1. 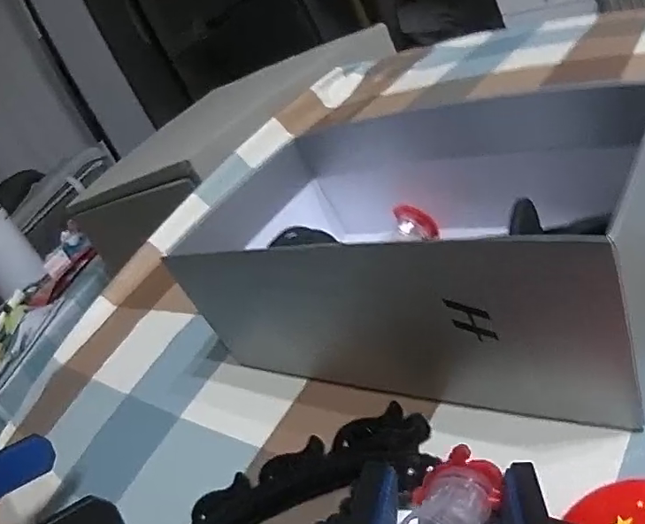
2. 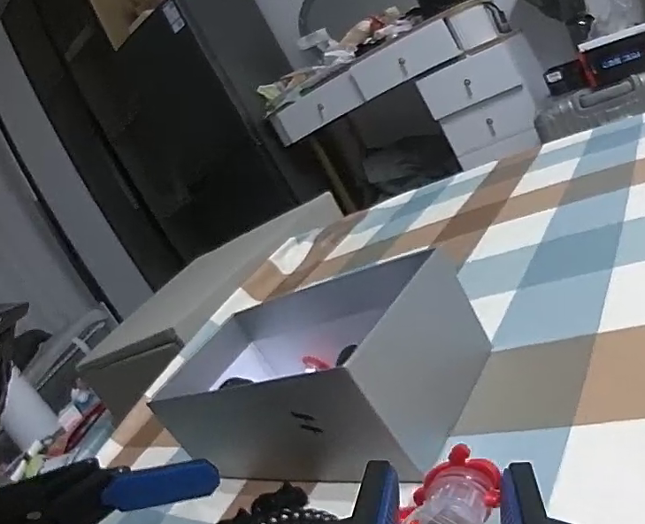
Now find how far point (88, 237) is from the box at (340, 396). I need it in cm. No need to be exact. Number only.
328
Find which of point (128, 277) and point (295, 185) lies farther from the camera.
point (128, 277)
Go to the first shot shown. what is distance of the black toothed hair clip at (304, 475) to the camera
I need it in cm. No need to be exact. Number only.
16
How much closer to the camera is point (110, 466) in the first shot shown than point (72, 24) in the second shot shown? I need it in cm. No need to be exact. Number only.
219
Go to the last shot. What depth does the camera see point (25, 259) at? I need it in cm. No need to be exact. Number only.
323
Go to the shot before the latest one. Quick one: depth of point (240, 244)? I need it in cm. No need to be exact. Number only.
25
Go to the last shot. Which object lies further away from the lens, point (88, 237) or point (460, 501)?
point (88, 237)
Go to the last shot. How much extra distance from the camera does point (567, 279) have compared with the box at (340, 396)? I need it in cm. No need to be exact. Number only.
9
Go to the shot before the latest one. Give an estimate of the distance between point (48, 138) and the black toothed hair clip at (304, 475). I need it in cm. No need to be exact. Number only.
353
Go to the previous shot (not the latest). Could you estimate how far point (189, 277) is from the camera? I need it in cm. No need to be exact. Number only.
22
